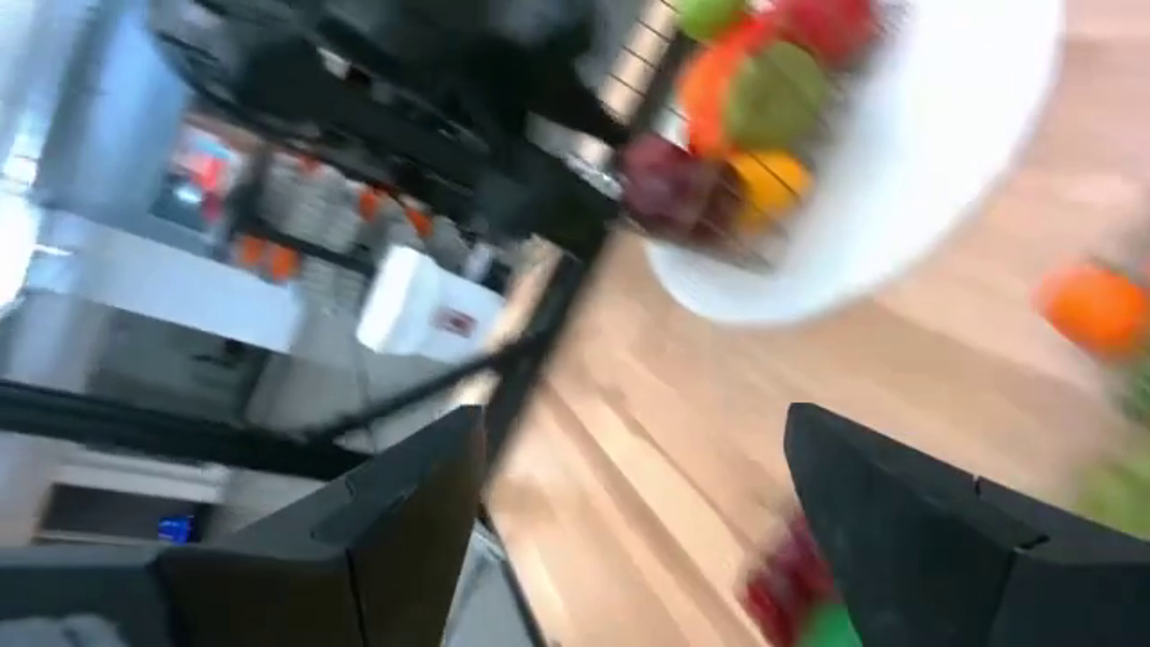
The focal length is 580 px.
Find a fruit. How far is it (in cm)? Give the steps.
Location: (780, 87)
Endpoints: (732, 81), (818, 118)
Apparent size = sqrt((818 - 732)^2 + (118 - 81)^2) = 94 px
Real size ≈ 7.3 cm
Distance from the camera = focal length * real size / apparent size = 580 * 7.3 / 94 = 45.0 cm
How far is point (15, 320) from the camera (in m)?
4.412
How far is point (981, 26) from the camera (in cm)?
39.0
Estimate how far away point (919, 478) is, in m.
0.073
